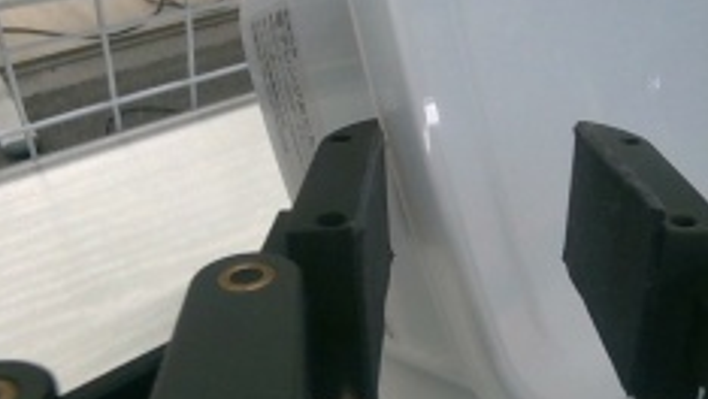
Assess if the surface at x=80, y=22 is at a larger distance from the camera than the surface at x=186, y=337. Answer yes or no. Answer: yes
Which is closer: the surface at x=104, y=194, the surface at x=337, y=294? Answer: Pretty sure it's the surface at x=337, y=294.
The surface at x=104, y=194 and the surface at x=621, y=279: distance (centimetres)? Answer: They're about 16.2 centimetres apart.
How far is the surface at x=621, y=279 from where the picture was taken (centimetres)? Answer: That's 8.3 centimetres.
Find the depth of the surface at x=43, y=207. I need it in centimetres. Answer: The camera is 19.7 centimetres from the surface at x=43, y=207.
Could you estimate how far the surface at x=328, y=267 is from the camera (centimetres)? Answer: Close to 7.9 centimetres.
